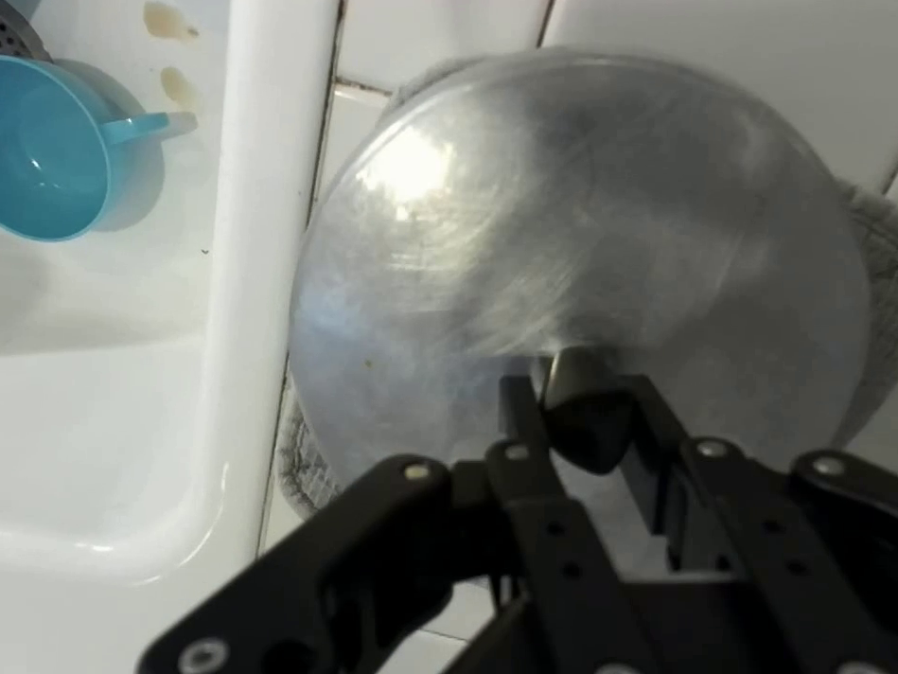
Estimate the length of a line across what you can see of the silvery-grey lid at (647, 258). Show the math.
Actual size: about 13.8 cm
Endpoints: (297, 273), (858, 250)
Size in the image = sqrt((858 - 297)^2 + (273 - 250)^2) = 561 px
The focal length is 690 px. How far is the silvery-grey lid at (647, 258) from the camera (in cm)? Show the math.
Depth = focal length * actual size / size in the image = 690 * 13.8 / 561 = 17.0 cm
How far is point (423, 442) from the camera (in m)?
0.188
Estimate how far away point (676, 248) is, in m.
0.166
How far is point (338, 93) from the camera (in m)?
0.204
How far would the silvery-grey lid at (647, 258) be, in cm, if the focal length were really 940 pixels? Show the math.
Depth = focal length * actual size / size in the image = 940 * 13.8 / 561 = 23.1 cm
